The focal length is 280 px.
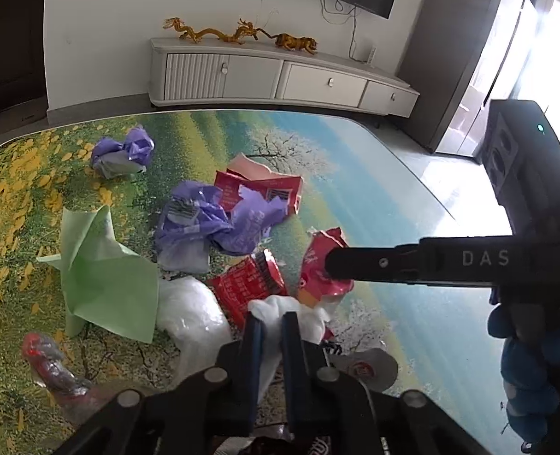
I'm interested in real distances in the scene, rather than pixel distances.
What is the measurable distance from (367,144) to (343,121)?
7.3 centimetres

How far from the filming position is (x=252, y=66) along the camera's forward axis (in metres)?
1.209

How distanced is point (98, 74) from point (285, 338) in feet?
5.239

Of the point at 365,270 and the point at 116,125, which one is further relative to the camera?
the point at 116,125

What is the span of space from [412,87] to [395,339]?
229.6cm

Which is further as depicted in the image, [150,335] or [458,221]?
[458,221]

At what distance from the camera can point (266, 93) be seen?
1363 millimetres

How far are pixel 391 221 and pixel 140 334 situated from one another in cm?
24.6

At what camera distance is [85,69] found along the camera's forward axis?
3.377 feet

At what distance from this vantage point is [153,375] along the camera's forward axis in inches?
4.96

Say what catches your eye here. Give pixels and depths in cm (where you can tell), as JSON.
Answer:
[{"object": "green sheet", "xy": [105, 276], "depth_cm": 12.2}, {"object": "landscape-print table", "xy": [372, 193], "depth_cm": 30.2}, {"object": "small red packet", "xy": [248, 290], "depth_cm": 16.0}, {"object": "clear twisted wrapper", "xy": [50, 364]}, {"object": "crumpled white plastic bag", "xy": [202, 318], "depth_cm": 12.6}]

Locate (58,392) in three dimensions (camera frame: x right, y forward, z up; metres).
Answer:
(-0.100, 0.082, -0.073)

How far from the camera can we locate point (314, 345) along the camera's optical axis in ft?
0.315

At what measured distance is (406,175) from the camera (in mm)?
363

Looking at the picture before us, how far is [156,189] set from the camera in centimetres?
22.8

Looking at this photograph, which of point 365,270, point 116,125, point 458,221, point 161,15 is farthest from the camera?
point 458,221

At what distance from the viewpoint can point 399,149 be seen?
1.733 m

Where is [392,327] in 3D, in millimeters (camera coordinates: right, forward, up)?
(81, 184, -71)
